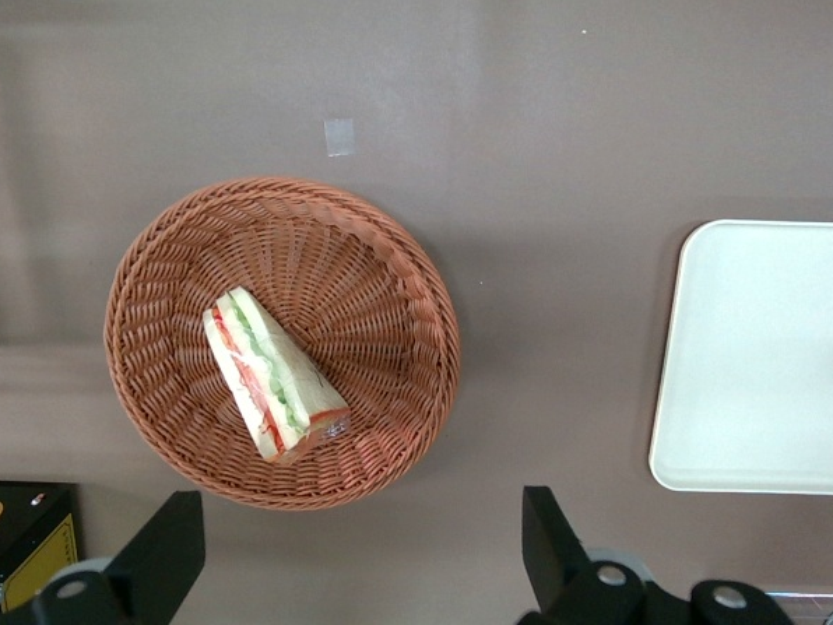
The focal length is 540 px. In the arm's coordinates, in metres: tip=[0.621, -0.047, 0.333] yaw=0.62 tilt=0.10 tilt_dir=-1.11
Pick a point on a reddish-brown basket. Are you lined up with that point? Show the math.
Reddish-brown basket: pixel (160, 372)
Spot straight below the gripper: (389, 264)
Offset right in the picture ≈ -0.209 m
Offset up in the picture ≈ -0.098 m
Picture right, in the arm's axes = (cos(yaw), sin(yaw)) = (cos(0.62), sin(0.62)) = (0.814, 0.581)
Picture up, in the arm's axes = (-sin(yaw), cos(yaw)) = (-0.581, 0.814)
Move = offset right * picture right + offset up * picture up = -0.209 * (0.814, 0.581) + (-0.098) * (-0.581, 0.814) = (-0.113, -0.201) m
New position = tip + move = (0.621, -0.047) + (-0.113, -0.201) = (0.508, -0.248) m
Distance to move = sqrt((-0.113)^2 + (-0.201)^2) = 0.231 m
Lined up (within 0.02 m)? 0.231 >= 0.02, so no
